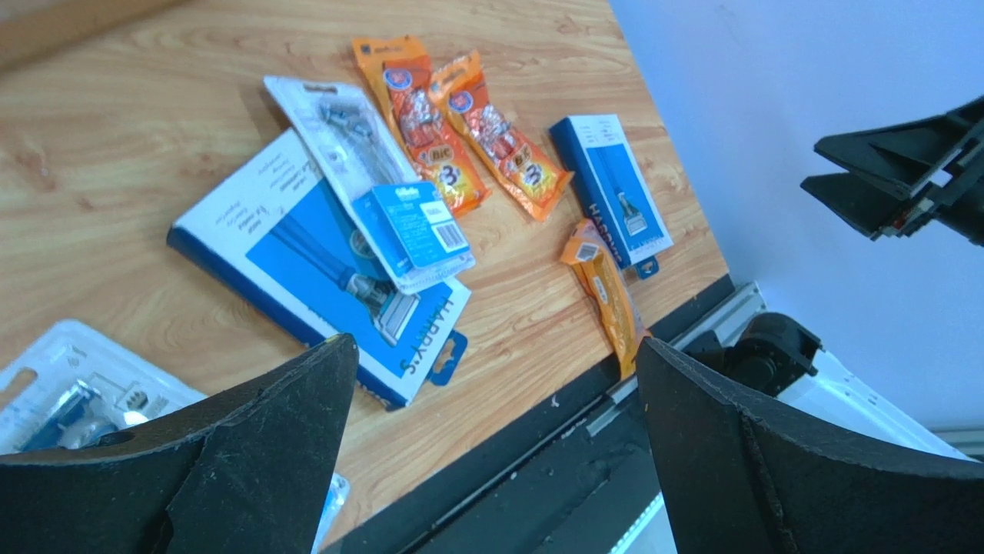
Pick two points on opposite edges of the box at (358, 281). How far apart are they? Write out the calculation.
Actual span ≈ 18.8 cm
Opposite edges: (223, 181), (444, 344)
Span in the image = √((444 − 223)² + (344 − 181)²) = 275 px
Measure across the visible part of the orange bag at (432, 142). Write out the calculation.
Actual span ≈ 17.6 cm
Opposite edges: (383, 41), (466, 212)
Span in the image = √((466 − 383)² + (212 − 41)²) = 190 px
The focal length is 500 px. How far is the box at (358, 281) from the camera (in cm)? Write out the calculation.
Distance from the camera = focal length × actual span / span in the image = 500 × 18.8 / 275 = 34.2 cm
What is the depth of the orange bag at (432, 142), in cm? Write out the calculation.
Distance from the camera = focal length × actual span / span in the image = 500 × 17.6 / 190 = 46.3 cm
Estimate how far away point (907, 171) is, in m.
0.380
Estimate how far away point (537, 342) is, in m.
0.499
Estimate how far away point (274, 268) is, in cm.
32.4
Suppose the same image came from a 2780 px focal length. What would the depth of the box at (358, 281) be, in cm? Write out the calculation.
Distance from the camera = focal length × actual span / span in the image = 2780 × 18.8 / 275 = 190.1 cm
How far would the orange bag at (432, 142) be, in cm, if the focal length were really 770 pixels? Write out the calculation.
Distance from the camera = focal length × actual span / span in the image = 770 × 17.6 / 190 = 71.3 cm
